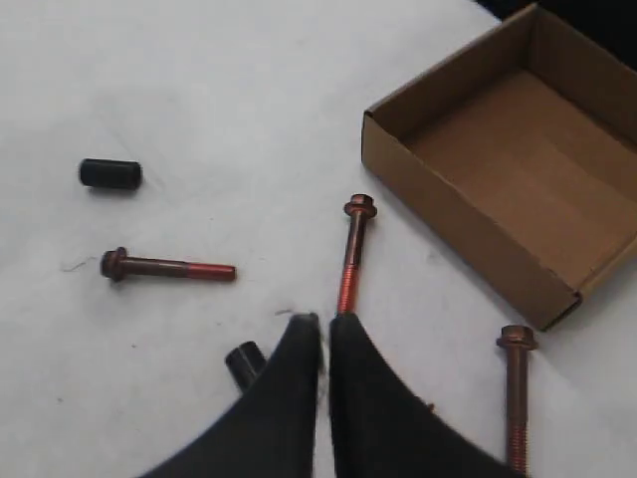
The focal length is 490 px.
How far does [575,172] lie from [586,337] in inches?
3.90

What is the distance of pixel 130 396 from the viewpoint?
239mm

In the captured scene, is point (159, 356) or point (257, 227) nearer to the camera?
point (159, 356)

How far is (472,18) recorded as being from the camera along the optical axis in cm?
36.5

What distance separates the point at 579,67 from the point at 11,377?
37.0cm

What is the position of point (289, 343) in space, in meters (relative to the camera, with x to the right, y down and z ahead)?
(-0.007, 0.027, 0.108)

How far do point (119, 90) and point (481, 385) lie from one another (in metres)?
0.291

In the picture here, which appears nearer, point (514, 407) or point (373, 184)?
point (514, 407)

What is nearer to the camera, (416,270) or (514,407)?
(514,407)

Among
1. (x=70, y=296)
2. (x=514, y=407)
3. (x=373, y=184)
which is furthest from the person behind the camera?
(x=373, y=184)

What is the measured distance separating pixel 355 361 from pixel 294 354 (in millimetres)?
13

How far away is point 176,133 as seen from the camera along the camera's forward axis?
1.043 ft

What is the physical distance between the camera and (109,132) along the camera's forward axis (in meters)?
0.318

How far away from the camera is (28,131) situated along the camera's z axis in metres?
0.319

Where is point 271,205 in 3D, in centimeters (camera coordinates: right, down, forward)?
(-3.0, -0.8, 29.1)

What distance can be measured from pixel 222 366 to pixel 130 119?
17.8 cm

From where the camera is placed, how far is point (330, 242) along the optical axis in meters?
0.279

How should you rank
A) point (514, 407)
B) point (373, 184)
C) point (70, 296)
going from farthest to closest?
1. point (373, 184)
2. point (70, 296)
3. point (514, 407)

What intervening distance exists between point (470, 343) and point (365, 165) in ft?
0.394

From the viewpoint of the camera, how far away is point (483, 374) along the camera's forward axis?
24.4 centimetres

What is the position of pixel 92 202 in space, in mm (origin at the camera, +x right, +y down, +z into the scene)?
(-136, -10, 292)

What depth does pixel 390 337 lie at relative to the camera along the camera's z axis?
0.830 feet

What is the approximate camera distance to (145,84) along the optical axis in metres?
0.339
